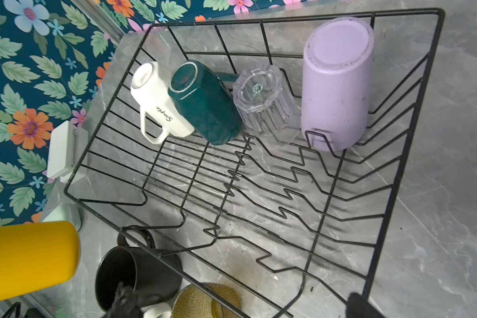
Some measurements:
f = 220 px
Would it be wrong to say the black mug at [159, 290] is in the right half of the picture?
yes
If a vertical line through the gripper splits the frame and I delete the piece holding the green mug at [201, 98], is it the left or right piece that gets deleted?
left
If I push the lilac tumbler from its right side, will it move away from the centre or toward the centre of the photo?
toward the centre
Pushing the black mug at [159, 290] from its left side in the image, would it travel toward the middle or the edge of the photo?
the middle
If this photo were rotated a quarter turn clockwise, would the green mug at [201, 98] end up above or below the lilac tumbler?
above
Flicking between left and right images of a stereo camera here, which would appear to jump more: the black mug at [159, 290] or the lilac tumbler?
the lilac tumbler
